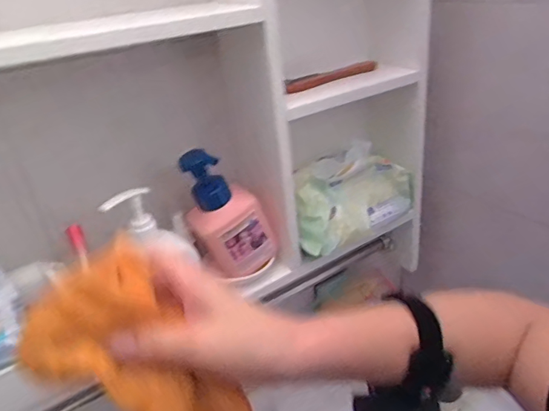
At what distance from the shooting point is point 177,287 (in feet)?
0.996

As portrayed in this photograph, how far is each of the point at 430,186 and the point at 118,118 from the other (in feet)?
1.761

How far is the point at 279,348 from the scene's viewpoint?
0.980 ft

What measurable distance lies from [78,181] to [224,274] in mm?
203

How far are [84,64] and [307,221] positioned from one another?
12.74 inches

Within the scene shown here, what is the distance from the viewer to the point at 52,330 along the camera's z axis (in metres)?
0.287

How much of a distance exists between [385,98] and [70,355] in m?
0.552

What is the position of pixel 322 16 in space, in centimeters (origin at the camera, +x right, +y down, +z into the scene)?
(7.3, -28.5, 68.8)

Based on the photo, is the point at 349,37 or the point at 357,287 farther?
the point at 357,287

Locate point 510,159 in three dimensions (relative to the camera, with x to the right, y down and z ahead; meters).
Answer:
(0.345, -0.067, 0.652)

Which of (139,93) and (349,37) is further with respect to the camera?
(349,37)

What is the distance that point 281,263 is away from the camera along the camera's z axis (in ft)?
2.039

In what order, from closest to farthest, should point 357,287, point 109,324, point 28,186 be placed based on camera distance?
point 109,324 → point 28,186 → point 357,287

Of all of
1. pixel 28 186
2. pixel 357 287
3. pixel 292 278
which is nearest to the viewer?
pixel 28 186

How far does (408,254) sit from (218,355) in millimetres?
565

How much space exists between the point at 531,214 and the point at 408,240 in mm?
193

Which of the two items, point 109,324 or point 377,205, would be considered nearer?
point 109,324

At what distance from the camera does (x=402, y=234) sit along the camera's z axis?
2.539 feet

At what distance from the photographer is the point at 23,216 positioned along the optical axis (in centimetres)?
53.1

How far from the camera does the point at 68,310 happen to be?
0.287 meters

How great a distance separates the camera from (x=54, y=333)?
0.286 metres

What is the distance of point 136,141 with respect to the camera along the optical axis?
0.563 m

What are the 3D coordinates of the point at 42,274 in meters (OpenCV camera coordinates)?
(-0.252, 0.075, 0.516)
